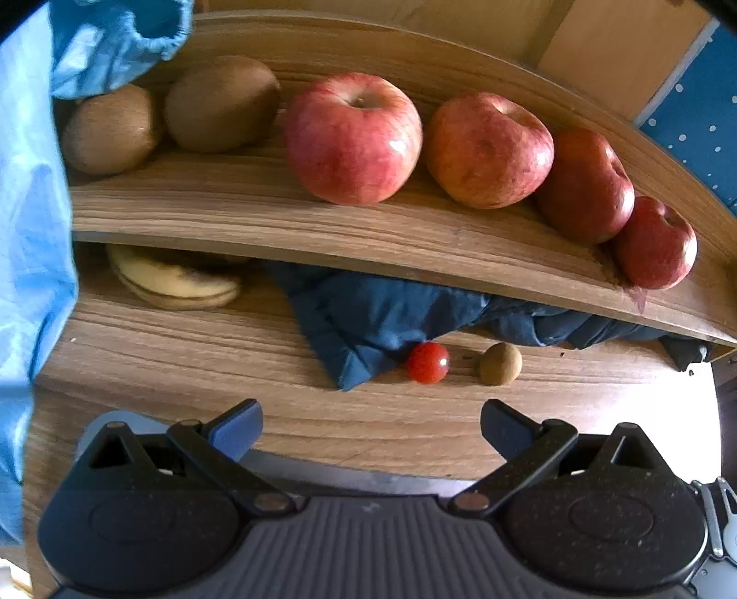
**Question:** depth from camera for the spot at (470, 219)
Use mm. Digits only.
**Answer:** 171

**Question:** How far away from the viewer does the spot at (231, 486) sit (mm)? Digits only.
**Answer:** 63

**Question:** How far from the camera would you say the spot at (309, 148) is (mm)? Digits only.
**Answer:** 117

